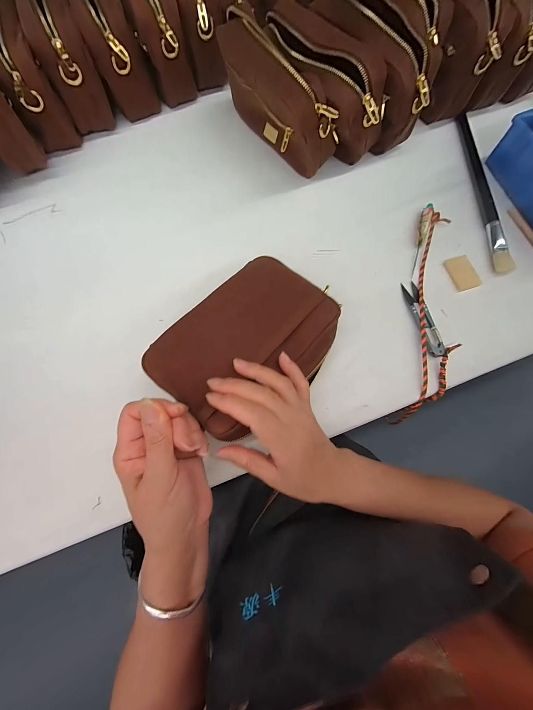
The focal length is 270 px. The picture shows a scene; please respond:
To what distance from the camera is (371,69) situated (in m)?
0.306

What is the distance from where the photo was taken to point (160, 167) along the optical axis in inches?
17.21

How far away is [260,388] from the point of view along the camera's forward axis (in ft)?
0.750

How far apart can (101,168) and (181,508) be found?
1.644 feet

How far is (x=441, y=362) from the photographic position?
1.033ft

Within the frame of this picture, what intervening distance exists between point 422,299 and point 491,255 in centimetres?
12.4

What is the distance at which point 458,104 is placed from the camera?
42.3 cm

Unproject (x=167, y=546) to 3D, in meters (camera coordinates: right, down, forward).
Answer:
(-0.071, 0.138, 0.195)

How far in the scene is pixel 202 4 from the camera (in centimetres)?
36.0

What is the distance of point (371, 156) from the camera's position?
1.389ft

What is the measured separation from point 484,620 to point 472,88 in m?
0.639

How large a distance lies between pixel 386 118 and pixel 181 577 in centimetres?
57.7

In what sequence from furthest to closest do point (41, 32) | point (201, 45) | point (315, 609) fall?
point (201, 45) > point (41, 32) > point (315, 609)

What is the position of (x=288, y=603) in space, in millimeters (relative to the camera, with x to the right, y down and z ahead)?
(18, 208, 226)

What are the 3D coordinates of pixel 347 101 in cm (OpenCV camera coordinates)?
(9.8, -30.6, 32.5)

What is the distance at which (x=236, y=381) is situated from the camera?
0.762 ft

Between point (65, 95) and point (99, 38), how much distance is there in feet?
0.272

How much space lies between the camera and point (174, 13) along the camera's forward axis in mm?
360

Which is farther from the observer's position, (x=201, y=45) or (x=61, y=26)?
(x=201, y=45)

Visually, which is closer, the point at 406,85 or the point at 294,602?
the point at 294,602

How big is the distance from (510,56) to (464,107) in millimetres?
64

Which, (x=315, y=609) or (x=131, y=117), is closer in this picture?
(x=315, y=609)

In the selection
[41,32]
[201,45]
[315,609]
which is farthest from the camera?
[201,45]
